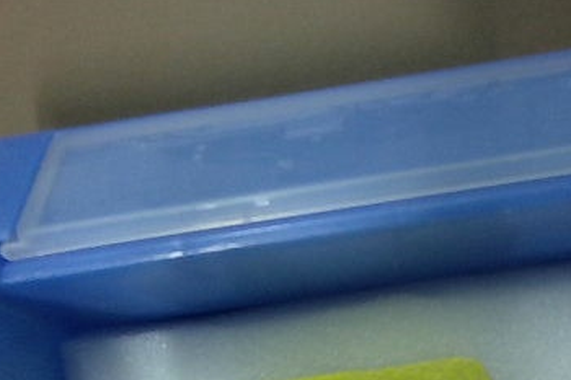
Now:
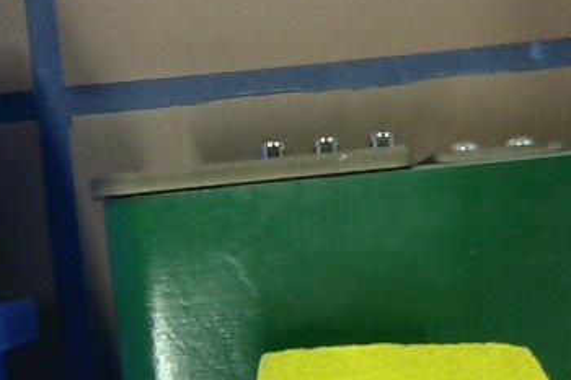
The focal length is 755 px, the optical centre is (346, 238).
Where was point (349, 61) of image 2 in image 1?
out of view
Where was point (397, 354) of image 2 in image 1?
moved
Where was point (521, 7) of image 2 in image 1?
out of view
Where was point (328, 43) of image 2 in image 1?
out of view
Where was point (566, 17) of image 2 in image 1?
out of view
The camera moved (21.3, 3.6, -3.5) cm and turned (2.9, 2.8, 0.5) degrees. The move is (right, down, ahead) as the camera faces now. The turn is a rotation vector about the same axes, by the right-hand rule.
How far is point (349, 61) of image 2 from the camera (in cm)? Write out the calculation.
In image 1: out of view, so can't triangulate
Depth: about 25.5 cm
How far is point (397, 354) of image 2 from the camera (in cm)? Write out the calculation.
In image 1: it moved, so can't triangulate
Depth: about 15.9 cm
